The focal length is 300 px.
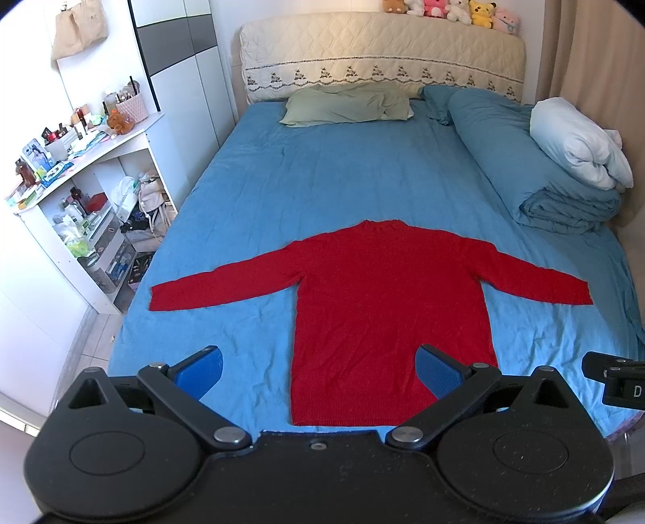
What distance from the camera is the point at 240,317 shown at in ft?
2.187

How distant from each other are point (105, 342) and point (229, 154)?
3.346 ft

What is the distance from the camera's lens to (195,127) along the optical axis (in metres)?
1.278

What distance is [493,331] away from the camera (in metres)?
0.584

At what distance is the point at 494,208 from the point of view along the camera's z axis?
32.99 inches

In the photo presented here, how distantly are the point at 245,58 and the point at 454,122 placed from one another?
1.267 meters

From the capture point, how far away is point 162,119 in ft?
3.170

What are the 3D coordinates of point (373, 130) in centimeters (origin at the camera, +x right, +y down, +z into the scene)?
(24.5, -69.4, 124.9)

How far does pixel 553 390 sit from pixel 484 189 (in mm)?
1038

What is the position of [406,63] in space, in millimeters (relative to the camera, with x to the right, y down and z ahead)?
(502, -1270, 1360)

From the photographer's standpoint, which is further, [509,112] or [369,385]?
[509,112]

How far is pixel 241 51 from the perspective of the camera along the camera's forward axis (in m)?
1.374

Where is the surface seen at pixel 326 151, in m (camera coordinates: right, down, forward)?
(0.022, -0.521, 1.135)

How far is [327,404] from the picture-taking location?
1.715ft

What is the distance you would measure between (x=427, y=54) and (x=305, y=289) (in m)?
1.616

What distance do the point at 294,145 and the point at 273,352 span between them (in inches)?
37.10

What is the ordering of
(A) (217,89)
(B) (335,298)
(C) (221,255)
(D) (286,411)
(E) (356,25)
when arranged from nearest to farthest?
(D) (286,411)
(B) (335,298)
(C) (221,255)
(E) (356,25)
(A) (217,89)

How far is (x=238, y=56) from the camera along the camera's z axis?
144.7 centimetres

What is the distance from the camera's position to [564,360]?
19.75 inches

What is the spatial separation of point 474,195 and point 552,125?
1.320ft

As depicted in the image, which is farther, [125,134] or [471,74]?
[471,74]

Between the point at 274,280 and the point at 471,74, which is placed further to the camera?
the point at 471,74

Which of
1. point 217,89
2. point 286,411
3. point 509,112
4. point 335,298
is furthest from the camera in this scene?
point 217,89
